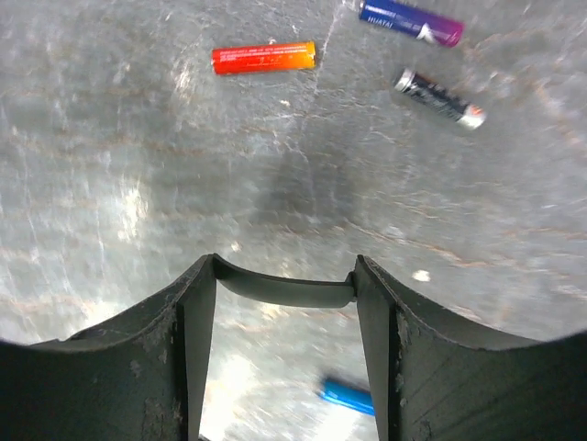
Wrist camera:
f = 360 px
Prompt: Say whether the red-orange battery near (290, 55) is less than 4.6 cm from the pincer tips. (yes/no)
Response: no

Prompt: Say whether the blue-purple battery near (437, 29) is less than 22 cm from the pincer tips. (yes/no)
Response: yes

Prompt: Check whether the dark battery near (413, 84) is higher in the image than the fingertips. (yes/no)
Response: yes

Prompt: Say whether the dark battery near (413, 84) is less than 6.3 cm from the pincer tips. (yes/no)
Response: no

